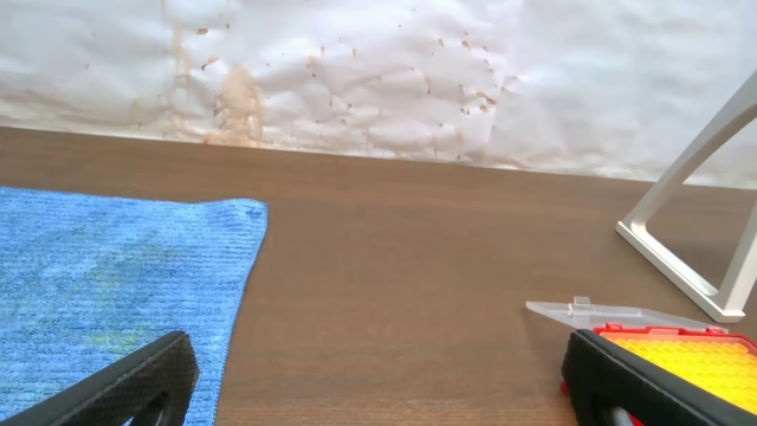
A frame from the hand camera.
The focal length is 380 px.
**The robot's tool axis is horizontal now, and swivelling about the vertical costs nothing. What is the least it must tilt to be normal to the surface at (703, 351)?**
87°

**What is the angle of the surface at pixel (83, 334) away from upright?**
89°

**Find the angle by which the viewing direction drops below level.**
31°

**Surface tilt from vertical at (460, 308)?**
90°

